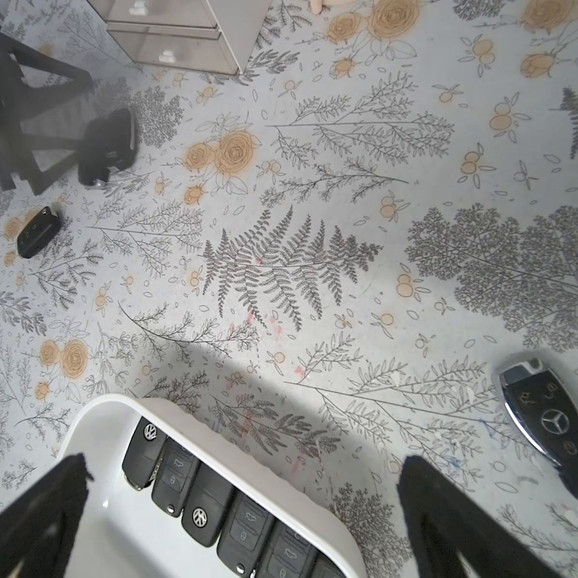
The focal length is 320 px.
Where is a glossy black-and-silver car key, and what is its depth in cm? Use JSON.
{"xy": [213, 490], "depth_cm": 25.5}
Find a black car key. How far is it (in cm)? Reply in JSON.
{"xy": [248, 524], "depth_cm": 24.1}
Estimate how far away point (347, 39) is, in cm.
29.3
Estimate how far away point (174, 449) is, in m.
0.272
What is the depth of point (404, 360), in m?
0.236
